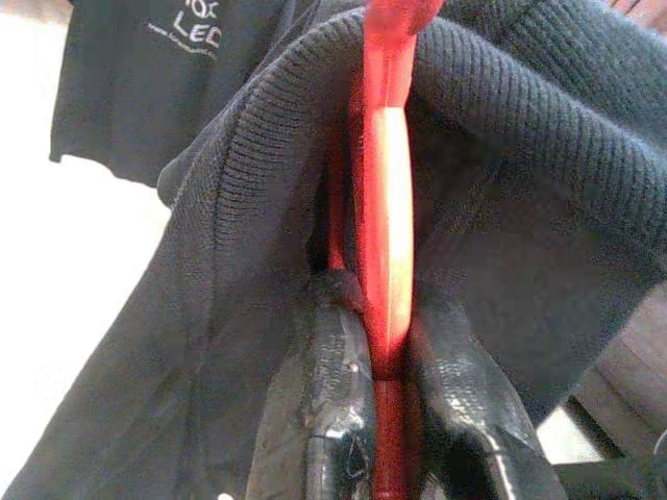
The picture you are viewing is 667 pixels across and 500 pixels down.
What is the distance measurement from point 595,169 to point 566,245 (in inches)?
0.96

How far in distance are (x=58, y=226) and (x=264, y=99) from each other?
0.98m

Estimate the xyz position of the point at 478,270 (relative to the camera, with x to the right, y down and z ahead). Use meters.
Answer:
(0.035, 0.005, 0.103)

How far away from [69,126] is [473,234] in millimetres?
945

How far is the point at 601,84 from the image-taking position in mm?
72

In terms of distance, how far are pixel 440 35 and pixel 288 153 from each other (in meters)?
0.04

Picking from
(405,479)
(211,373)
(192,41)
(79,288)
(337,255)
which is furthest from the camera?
(79,288)

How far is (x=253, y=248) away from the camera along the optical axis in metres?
0.10

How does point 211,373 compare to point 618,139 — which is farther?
point 211,373

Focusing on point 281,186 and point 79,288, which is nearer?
point 281,186

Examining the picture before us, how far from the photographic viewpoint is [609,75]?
7.2 centimetres

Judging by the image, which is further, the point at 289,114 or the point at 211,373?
the point at 211,373

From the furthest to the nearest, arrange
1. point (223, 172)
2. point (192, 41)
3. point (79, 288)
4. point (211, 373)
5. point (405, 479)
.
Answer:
1. point (79, 288)
2. point (192, 41)
3. point (211, 373)
4. point (223, 172)
5. point (405, 479)

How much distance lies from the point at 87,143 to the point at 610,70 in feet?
3.17

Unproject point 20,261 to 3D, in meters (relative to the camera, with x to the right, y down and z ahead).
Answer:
(-0.622, 0.022, 0.827)

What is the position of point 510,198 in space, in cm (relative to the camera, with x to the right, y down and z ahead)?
(3.8, -1.1, 9.2)

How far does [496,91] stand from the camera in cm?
7.3

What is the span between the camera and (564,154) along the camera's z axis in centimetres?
7.4

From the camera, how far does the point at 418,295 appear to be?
0.08 m

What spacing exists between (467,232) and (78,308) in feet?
2.98

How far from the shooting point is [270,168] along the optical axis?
0.09 meters

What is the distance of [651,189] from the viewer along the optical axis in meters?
0.07

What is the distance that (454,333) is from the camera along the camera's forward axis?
68mm
